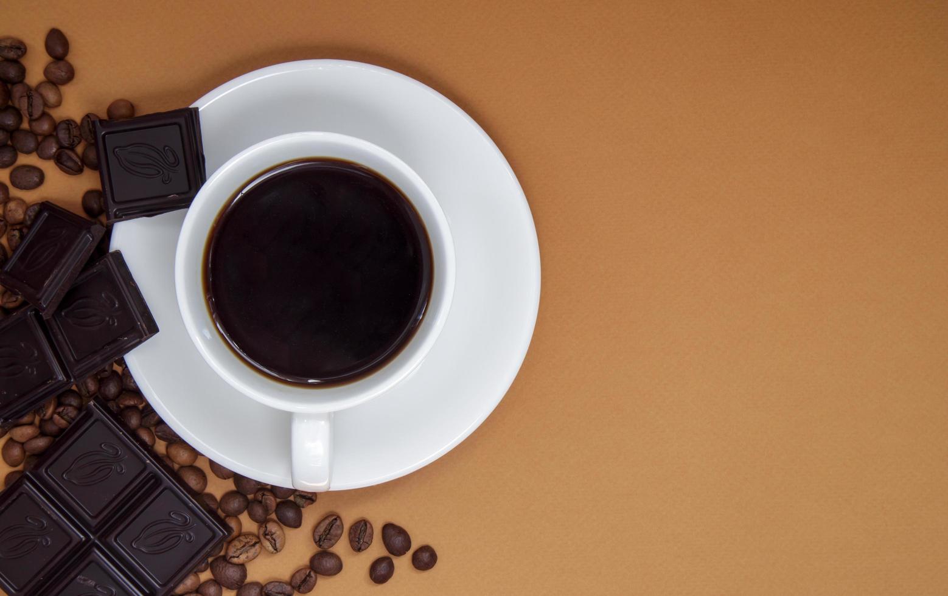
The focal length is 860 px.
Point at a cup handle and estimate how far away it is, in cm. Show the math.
Pixel: (311, 451)
Endpoints: (310, 491), (312, 414)
Span in the image = sqrt((312 - 310)^2 + (491 - 414)^2) = 77 px
Real span: about 2.3 cm
Distance = focal length * real span / span in the image = 860 * 2.3 / 77 = 25.7 cm
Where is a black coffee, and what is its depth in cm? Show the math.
Pixel: (317, 271)
Endpoints: (219, 329), (416, 214)
Span in the image = sqrt((416 - 219)^2 + (329 - 214)^2) = 228 px
Real span: about 7.7 cm
Distance = focal length * real span / span in the image = 860 * 7.7 / 228 = 29.0 cm
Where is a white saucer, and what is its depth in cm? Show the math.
Pixel: (476, 295)
Endpoints: (275, 480), (431, 90)
Span in the image = sqrt((431 - 275)^2 + (480 - 90)^2) = 420 px
Real span: about 14.6 cm
Distance = focal length * real span / span in the image = 860 * 14.6 / 420 = 29.9 cm
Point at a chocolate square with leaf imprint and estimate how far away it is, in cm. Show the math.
Pixel: (100, 317)
Endpoints: (72, 375), (127, 266)
Span in the image = sqrt((127 - 72)^2 + (375 - 266)^2) = 122 px
Real span: about 4.4 cm
Distance = focal length * real span / span in the image = 860 * 4.4 / 122 = 31.0 cm
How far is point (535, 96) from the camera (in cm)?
34.2
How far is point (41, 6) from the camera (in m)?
0.33
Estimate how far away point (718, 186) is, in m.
0.35
